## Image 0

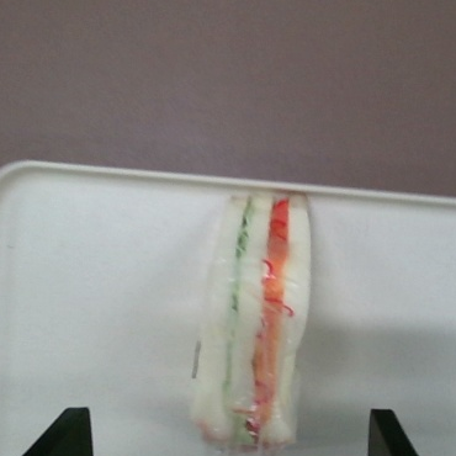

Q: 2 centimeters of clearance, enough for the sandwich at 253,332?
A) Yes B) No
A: B
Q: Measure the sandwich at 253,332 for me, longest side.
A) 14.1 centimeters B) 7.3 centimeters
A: A
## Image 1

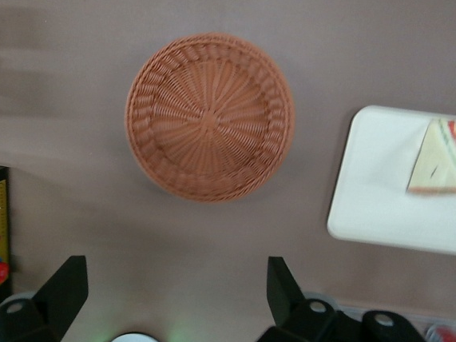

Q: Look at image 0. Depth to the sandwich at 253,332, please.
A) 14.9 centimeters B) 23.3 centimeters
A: B
